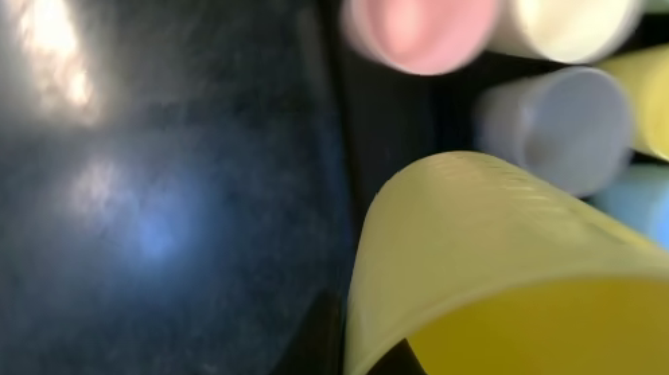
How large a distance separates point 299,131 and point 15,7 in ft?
0.62

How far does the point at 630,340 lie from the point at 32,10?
329 mm

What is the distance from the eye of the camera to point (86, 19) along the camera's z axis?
10.42 inches

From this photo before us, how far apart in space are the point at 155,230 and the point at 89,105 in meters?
0.09

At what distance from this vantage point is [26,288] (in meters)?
0.29

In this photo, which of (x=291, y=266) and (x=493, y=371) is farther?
(x=291, y=266)

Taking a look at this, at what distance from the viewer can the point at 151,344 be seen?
0.32m

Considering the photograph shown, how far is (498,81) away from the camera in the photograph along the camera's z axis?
1.054ft

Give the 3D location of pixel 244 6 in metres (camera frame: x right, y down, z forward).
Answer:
(-0.060, -0.120, 0.285)

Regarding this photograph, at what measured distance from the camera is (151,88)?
11.09 inches

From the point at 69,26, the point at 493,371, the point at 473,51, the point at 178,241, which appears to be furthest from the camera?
the point at 178,241

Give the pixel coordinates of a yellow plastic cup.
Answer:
[510,295]

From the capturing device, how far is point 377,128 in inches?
12.74

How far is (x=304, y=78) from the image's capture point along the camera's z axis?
0.30 metres

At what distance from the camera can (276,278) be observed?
0.33 meters

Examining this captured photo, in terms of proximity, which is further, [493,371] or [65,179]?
[65,179]

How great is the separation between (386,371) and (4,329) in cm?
32.8

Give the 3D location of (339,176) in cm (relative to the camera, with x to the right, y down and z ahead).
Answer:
(0.4, -0.8, 32.6)
